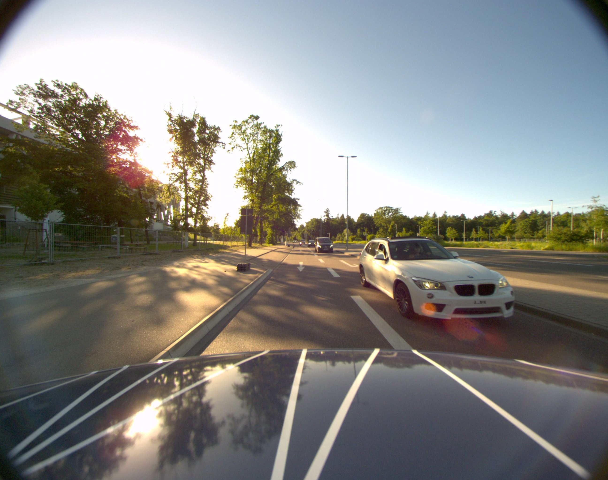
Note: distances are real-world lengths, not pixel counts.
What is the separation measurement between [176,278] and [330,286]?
6.08 m

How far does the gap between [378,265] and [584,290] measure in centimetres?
624

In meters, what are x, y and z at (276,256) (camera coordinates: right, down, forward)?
(-2.98, 1.41, 22.08)

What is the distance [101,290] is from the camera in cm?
640

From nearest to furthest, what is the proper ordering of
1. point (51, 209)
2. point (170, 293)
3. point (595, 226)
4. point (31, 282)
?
1. point (170, 293)
2. point (31, 282)
3. point (51, 209)
4. point (595, 226)

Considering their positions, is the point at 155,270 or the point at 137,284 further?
the point at 155,270

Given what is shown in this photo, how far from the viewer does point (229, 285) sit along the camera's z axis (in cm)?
734

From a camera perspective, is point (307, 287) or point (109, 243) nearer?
point (307, 287)

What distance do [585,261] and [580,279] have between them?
28.6 ft

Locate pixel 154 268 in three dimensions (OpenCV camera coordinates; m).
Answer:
(-7.66, 1.34, 10.85)

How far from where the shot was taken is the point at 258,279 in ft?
28.0

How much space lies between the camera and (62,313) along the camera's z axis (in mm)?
4442

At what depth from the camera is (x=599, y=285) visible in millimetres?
6914

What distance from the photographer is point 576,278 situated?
26.2ft

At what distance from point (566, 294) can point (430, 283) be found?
437cm

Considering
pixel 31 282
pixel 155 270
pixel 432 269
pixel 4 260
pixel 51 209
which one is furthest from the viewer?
pixel 51 209

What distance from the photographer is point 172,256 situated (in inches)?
646

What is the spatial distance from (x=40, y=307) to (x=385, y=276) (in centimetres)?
777

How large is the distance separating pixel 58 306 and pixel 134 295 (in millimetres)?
1368

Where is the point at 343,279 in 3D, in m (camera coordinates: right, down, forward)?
(1.61, 1.55, 8.83)

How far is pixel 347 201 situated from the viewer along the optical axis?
2744 centimetres

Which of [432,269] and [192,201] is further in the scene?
[192,201]

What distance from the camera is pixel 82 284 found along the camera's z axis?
7.03 m
